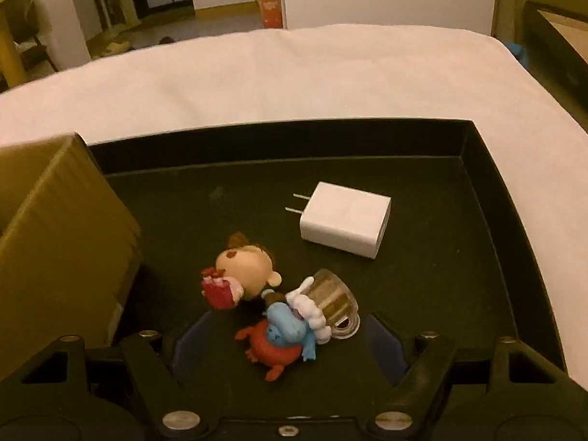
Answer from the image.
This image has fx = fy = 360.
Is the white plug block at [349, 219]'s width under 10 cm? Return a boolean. true
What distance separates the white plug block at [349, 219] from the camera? 19.4 cm
